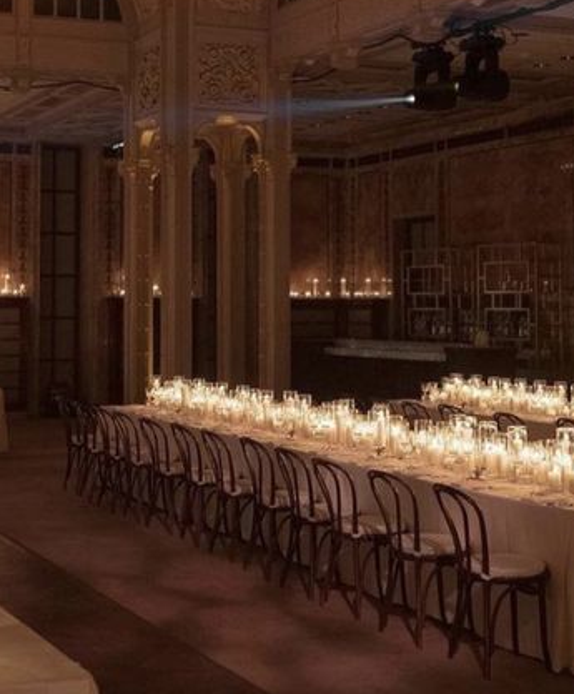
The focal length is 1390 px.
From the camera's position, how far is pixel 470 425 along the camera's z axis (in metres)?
9.51

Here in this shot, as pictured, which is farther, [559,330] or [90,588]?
[559,330]

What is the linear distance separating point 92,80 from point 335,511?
899 cm

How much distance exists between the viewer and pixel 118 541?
11105 millimetres

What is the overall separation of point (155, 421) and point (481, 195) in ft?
34.4

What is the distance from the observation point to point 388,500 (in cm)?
915

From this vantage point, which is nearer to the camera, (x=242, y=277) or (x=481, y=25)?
(x=481, y=25)

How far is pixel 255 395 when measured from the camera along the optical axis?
12.8 metres

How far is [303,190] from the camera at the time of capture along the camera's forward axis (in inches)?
991

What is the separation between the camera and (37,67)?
16205 mm

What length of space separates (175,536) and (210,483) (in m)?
0.77

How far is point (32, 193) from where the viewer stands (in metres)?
23.2

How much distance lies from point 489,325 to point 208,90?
24.7 feet

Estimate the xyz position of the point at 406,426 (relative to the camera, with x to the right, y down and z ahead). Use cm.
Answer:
(87, 58, 1036)

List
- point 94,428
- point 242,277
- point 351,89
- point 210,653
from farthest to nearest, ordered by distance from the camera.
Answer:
point 351,89 → point 242,277 → point 94,428 → point 210,653

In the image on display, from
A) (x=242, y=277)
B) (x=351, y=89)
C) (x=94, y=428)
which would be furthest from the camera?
(x=351, y=89)

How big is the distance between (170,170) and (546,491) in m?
8.64

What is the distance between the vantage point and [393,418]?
1101 centimetres

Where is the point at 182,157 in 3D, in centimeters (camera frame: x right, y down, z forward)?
(-120, -218, 1586)

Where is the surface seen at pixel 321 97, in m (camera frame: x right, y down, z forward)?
(0.51, -3.64, 20.23)

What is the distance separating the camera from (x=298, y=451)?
32.3ft

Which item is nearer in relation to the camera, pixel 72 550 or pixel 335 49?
pixel 72 550

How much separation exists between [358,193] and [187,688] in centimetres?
1857
